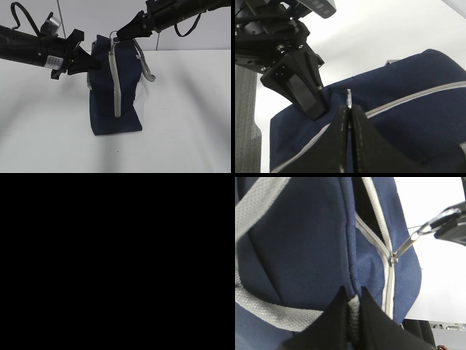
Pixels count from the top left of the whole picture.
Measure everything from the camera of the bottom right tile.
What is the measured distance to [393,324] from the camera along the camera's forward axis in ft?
0.244

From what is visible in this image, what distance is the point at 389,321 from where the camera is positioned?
0.255 ft

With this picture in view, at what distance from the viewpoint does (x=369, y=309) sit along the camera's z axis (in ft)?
0.286

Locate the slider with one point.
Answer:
(392, 258)

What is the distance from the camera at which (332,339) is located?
0.060 metres

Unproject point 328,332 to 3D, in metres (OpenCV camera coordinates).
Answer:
(-0.008, 0.028, 0.066)

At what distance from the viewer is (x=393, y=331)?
0.068 meters

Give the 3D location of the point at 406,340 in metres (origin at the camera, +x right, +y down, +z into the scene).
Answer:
(0.019, 0.029, 0.062)

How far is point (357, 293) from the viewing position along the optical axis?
0.103 metres

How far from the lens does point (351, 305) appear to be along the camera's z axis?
98mm

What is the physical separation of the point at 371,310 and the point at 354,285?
0.077 ft

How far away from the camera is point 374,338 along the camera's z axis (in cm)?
6.2
